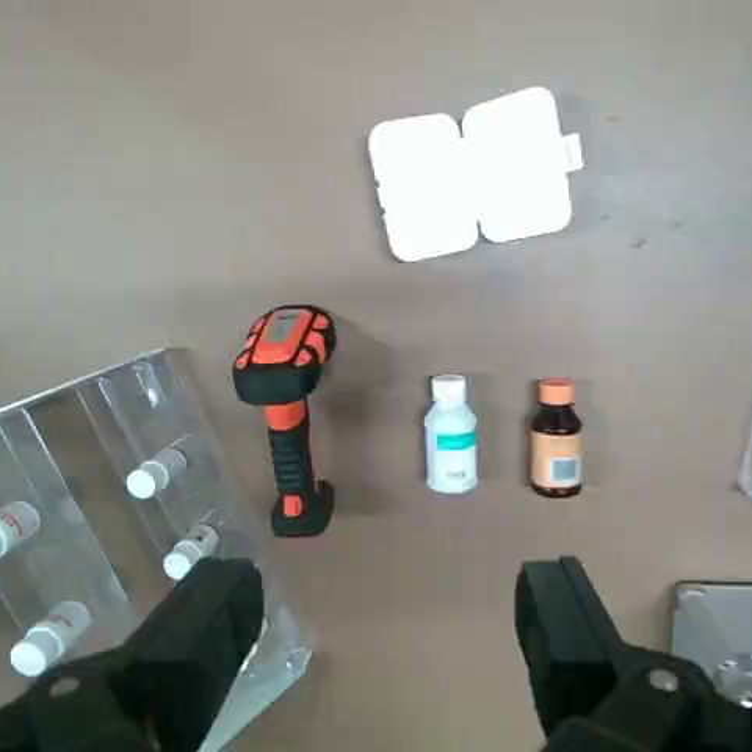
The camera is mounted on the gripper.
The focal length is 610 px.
width of the white bottle at <450, 422> in scene:
0.042 meters.
the white bottle at <450, 422> span:
0.103 meters.
estimated width of the brown medicine bottle at <555, 477>:
0.041 meters.
the brown medicine bottle at <555, 477> length:
0.102 meters.
Euclidean distance the barcode scanner at <284, 359> to the brown medicine bottle at <555, 477>:
0.247 meters.
